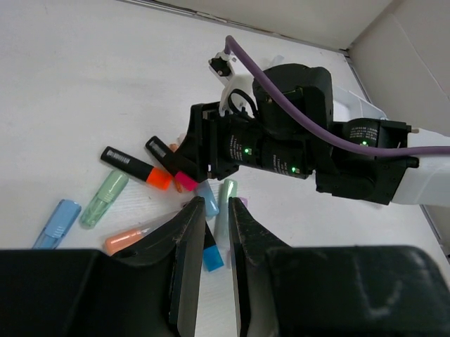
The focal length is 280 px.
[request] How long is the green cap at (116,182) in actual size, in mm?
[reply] 84mm
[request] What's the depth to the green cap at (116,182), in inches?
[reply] 14.9in
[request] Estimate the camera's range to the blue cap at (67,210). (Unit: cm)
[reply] 33.9cm
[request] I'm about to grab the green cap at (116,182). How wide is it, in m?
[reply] 0.024m
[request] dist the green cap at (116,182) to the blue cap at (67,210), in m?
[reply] 0.069m
